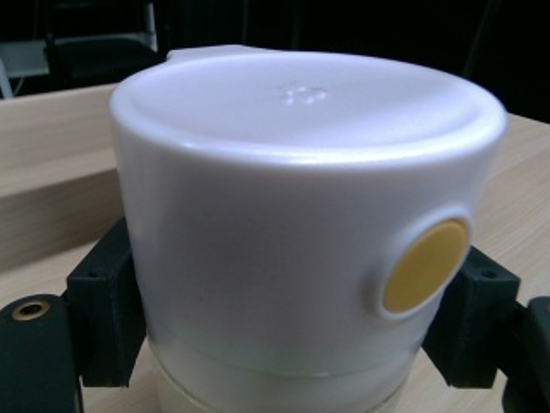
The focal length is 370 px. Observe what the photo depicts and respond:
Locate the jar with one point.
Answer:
(298, 214)

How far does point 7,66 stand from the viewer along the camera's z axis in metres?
1.722

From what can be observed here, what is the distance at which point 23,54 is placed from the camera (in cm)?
172.0

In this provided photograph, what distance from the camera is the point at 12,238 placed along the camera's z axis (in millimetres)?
305

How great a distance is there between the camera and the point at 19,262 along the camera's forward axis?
0.283 meters
